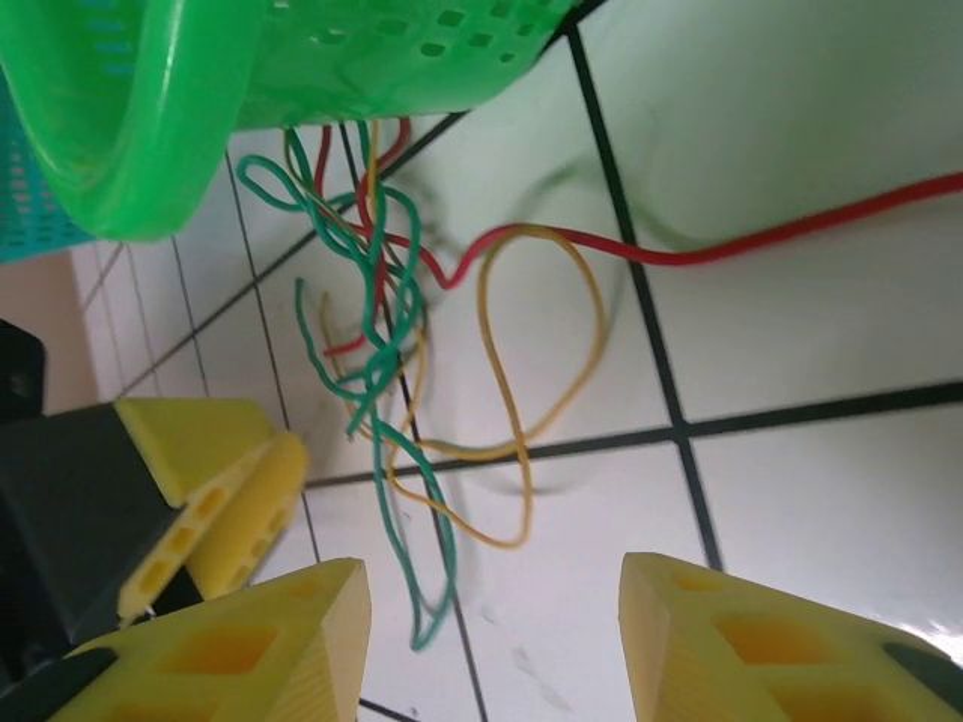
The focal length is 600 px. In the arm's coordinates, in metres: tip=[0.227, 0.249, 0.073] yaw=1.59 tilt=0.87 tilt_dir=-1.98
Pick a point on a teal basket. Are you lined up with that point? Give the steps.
Teal basket: pixel (35, 224)
Where the gripper would land if lowered straight down: (692, 490)
Gap right in the picture ≈ -0.402 m
Gap up in the picture ≈ 0.091 m
Picture right, in the arm's axes = (cos(yaw), sin(yaw)) = (cos(1.59), sin(1.59)) = (-0.019, 1.000)
Picture up, in the arm's axes = (-sin(yaw), cos(yaw)) = (-1.000, -0.019)
Move = gap right × picture right + gap up × picture up = -0.402 × (-0.019, 1.000) + 0.091 × (-1.000, -0.019) = (-0.083, -0.404) m
Goal = tip + move = (0.227, 0.249) + (-0.083, -0.404) = (0.144, -0.155) m
Distance to move = √((-0.083)² + (-0.404)²) = 0.412 m
Lined up (within 0.02 m)? 0.412 ≥ 0.02, so no
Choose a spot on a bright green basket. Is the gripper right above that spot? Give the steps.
Bright green basket: pixel (202, 78)
Where the gripper would land if lowered straight down: (692, 490)
Gap right in the picture ≈ -0.011 m
Gap up in the picture ≈ 0.071 m
Picture right, in the arm's axes = (cos(yaw), sin(yaw)) = (cos(1.59), sin(1.59)) = (-0.019, 1.000)
Picture up, in the arm's axes = (-sin(yaw), cos(yaw)) = (-1.000, -0.019)
Move = gap right × picture right + gap up × picture up = -0.011 × (-0.019, 1.000) + 0.071 × (-1.000, -0.019) = (-0.071, -0.012) m
Goal = tip + move = (0.227, 0.249) + (-0.071, -0.012) = (0.156, 0.237) m
Distance to move = √((-0.071)² + (-0.012)²) = 0.072 m
Lined up (within 0.02 m)? 0.072 ≥ 0.02, so no
